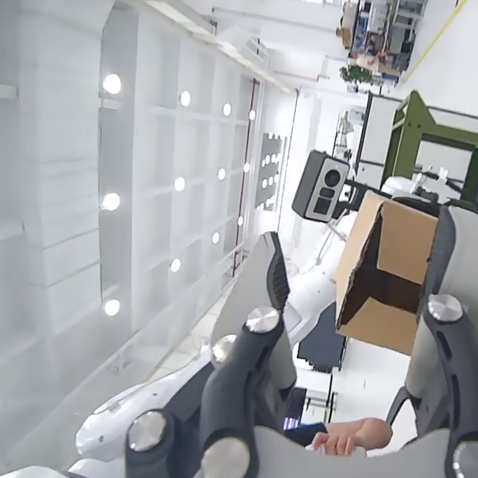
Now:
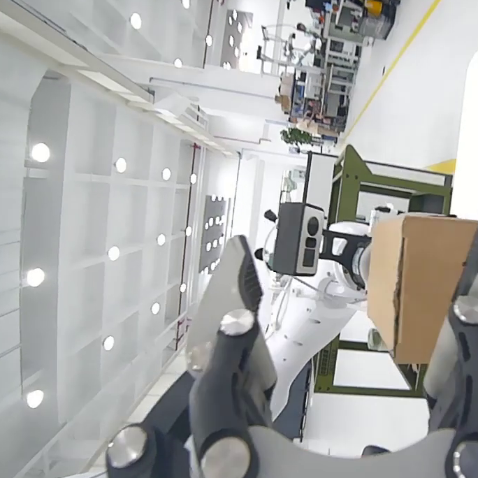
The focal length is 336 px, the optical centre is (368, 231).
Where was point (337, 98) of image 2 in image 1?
[403, 32]
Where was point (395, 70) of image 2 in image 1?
[470, 1]
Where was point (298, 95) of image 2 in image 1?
[361, 28]
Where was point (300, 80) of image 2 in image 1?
[363, 11]
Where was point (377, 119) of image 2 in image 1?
[442, 58]
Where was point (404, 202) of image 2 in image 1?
[467, 155]
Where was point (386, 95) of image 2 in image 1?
[455, 32]
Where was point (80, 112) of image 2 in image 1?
[147, 44]
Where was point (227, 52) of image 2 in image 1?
out of view
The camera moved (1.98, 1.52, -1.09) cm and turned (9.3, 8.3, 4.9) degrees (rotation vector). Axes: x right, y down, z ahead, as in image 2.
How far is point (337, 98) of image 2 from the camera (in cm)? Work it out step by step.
In image 1: (403, 32)
Lens distortion: small
Corrected for the turn = (403, 32) rotated by (-9.3, -8.3, -4.9) degrees = (340, 100)
Parallax in x = 340 - 337 = 3 px, too small to triangulate
Depth by eye ≈ 508.1 cm
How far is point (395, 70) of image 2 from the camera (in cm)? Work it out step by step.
In image 1: (470, 1)
Lens distortion: too large to triangulate
Depth by eye ≈ 324.0 cm
